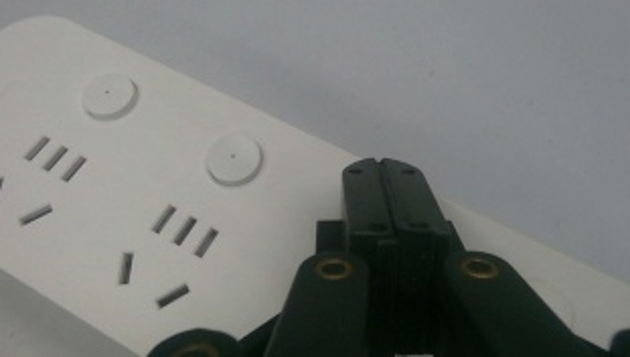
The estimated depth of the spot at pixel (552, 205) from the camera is 15 centimetres.
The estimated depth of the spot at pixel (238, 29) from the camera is 18 centimetres.
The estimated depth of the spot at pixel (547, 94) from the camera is 16 centimetres.
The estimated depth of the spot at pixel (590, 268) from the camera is 10 centimetres.
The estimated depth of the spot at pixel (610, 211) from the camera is 14 centimetres.
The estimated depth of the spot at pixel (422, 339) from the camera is 8 centimetres.
